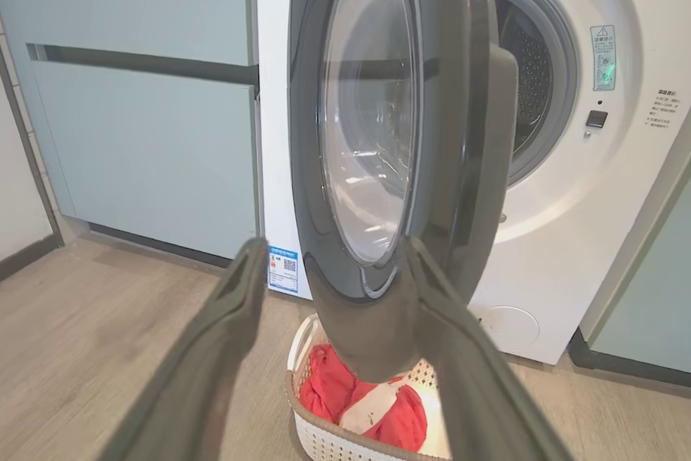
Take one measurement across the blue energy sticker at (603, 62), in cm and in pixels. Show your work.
Physical size: about 8.0 cm
Edges: (602, 26), (605, 90)
Size in the image = sqrt((605 - 602)^2 + (90 - 26)^2) = 64 px
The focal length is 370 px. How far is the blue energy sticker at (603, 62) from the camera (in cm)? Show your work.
Distance from the camera = focal length * physical size / size in the image = 370 * 8.0 / 64 = 46.2 cm
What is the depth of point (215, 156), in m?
0.706
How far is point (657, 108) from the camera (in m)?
0.453
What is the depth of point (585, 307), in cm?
61.2
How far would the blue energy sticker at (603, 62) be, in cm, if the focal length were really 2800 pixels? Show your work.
Distance from the camera = focal length * physical size / size in the image = 2800 * 8.0 / 64 = 350.0 cm
